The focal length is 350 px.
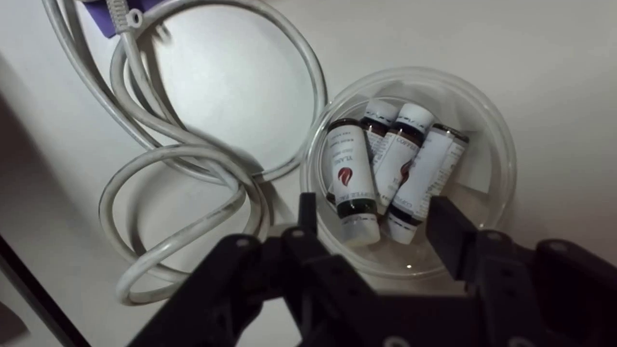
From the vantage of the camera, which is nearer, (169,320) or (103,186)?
(169,320)

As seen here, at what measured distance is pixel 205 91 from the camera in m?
0.260

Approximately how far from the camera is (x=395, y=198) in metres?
0.228

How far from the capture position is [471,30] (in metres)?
0.251

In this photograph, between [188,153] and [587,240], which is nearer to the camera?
[188,153]

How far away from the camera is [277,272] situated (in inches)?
4.59

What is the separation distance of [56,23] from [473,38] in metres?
0.291

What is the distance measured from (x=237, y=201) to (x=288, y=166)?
2.36 inches

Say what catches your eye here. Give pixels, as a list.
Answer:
- coiled cable [217,159]
- clear plastic container [507,164]

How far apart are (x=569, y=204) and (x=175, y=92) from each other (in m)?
0.307

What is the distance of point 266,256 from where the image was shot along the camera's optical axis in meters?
0.119

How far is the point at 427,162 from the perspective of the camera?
0.721 feet

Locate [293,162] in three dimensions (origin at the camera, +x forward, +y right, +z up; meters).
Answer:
(0.259, -0.013, 0.010)

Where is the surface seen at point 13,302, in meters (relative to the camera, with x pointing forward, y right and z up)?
(0.286, -0.240, -0.103)

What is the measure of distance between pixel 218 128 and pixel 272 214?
77mm

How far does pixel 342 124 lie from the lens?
0.228 m

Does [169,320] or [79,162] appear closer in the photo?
[169,320]

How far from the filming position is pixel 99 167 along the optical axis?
26.8 cm
